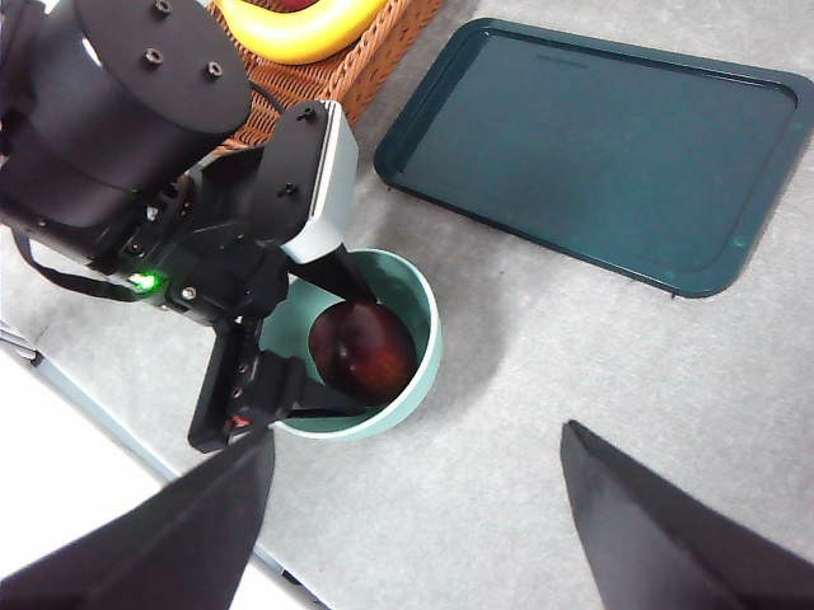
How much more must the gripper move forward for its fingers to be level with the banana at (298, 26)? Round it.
42 centimetres
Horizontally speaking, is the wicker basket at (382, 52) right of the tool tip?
nope
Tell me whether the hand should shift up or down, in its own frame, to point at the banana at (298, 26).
up
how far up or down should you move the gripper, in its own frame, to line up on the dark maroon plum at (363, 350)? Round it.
down: 6 centimetres
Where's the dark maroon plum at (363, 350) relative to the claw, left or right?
left
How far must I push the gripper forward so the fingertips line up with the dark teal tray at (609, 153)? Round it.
29 centimetres
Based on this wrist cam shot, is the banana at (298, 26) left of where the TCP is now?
yep
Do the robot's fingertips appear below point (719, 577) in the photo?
nope
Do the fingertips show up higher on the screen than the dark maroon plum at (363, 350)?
nope
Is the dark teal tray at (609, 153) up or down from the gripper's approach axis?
up
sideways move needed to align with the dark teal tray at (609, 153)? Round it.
right: 13 centimetres
